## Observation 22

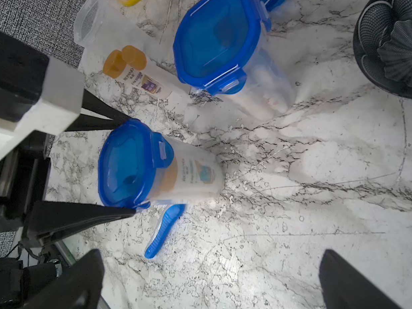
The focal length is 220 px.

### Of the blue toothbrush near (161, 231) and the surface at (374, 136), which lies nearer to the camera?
the surface at (374, 136)

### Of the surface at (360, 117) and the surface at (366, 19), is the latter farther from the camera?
no

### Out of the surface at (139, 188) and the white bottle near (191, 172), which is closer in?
the surface at (139, 188)

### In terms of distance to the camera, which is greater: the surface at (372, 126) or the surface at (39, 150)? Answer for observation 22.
the surface at (372, 126)

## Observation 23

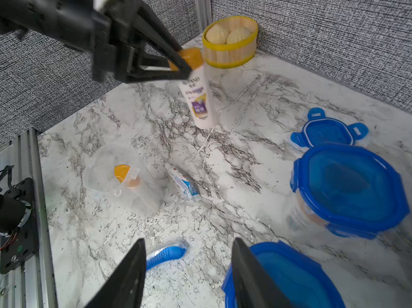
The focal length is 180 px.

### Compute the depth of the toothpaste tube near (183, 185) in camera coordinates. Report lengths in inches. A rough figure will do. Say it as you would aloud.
fourteen inches

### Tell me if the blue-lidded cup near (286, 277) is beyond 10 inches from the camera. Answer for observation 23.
no

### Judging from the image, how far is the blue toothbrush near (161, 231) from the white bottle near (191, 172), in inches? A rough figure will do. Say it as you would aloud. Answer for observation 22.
six inches

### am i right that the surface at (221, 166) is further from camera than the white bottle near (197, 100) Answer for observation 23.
yes

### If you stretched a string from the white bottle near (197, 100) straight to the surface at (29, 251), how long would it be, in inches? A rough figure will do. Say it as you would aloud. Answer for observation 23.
seventeen inches

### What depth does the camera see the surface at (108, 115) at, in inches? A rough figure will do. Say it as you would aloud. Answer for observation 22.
nine inches

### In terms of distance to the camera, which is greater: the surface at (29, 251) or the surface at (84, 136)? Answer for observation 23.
the surface at (84, 136)

